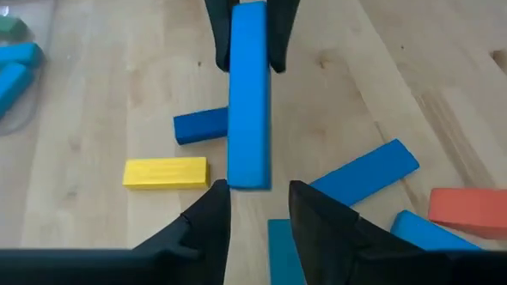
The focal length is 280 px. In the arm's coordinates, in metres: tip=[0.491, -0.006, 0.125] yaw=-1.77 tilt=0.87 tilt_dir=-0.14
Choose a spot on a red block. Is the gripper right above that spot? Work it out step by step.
Red block: at (467, 209)
Spot straight below the gripper: (259, 197)
Gap right in the picture ≈ 0.154 m
Gap up in the picture ≈ 0.023 m, after correcting for the viewing angle (in raw pixels, the point is below the landing spot)
Picture right, in the arm's axes = (cos(yaw), sin(yaw)) = (cos(-1.77), sin(-1.77)) = (-0.198, -0.980)
Picture up, in the arm's axes = (-sin(yaw), cos(yaw)) = (0.980, -0.198)
Move = gap right × picture right + gap up × picture up = 0.154 × (-0.198, -0.980) + 0.023 × (0.980, -0.198) = (-0.008, -0.155) m
Target = tip + move = (0.491, -0.006) + (-0.008, -0.155) = (0.483, -0.161) m
Length of the move = √((-0.008)² + (-0.155)²) = 0.155 m
Lined up (within 0.02 m)? 0.155 ≥ 0.02, so no
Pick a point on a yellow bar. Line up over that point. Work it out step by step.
Yellow bar: at (175, 172)
Spot straight below the gripper: (259, 197)
Gap right in the picture ≈ -0.068 m
Gap up in the picture ≈ 0.063 m
Picture right, in the arm's axes = (cos(yaw), sin(yaw)) = (cos(-1.77), sin(-1.77)) = (-0.198, -0.980)
Picture up, in the arm's axes = (-sin(yaw), cos(yaw)) = (0.980, -0.198)
Move = gap right × picture right + gap up × picture up = -0.068 × (-0.198, -0.980) + 0.063 × (0.980, -0.198) = (0.075, 0.054) m
Target = tip + move = (0.491, -0.006) + (0.075, 0.054) = (0.566, 0.048) m
Length of the move = √(0.075² + 0.054²) = 0.092 m
Lined up to begin with (within 0.02 m)? 0.092 ≥ 0.02, so no
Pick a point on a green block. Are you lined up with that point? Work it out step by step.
Green block: at (0, 27)
Spot straight below the gripper: (259, 197)
Gap right in the picture ≈ -0.297 m
Gap up in the picture ≈ 0.255 m
Picture right, in the arm's axes = (cos(yaw), sin(yaw)) = (cos(-1.77), sin(-1.77)) = (-0.198, -0.980)
Picture up, in the arm's axes = (-sin(yaw), cos(yaw)) = (0.980, -0.198)
Move = gap right × picture right + gap up × picture up = -0.297 × (-0.198, -0.980) + 0.255 × (0.980, -0.198) = (0.309, 0.241) m
Target = tip + move = (0.491, -0.006) + (0.309, 0.241) = (0.800, 0.235) m
Length of the move = √(0.309² + 0.241²) = 0.392 m
Lined up (within 0.02 m)? 0.392 ≥ 0.02, so no
